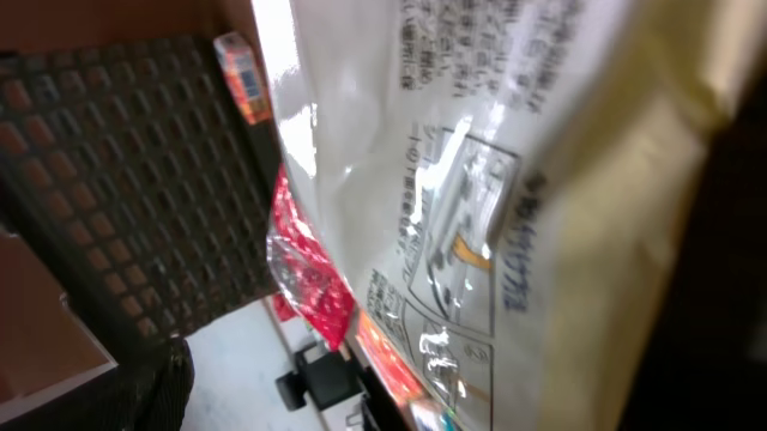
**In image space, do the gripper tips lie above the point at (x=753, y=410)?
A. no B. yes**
B.

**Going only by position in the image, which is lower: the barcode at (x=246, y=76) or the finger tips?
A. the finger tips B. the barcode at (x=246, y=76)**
A.

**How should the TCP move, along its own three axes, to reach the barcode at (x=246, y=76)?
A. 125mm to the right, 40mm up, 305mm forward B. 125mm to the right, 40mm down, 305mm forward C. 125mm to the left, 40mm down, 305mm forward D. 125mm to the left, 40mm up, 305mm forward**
D.

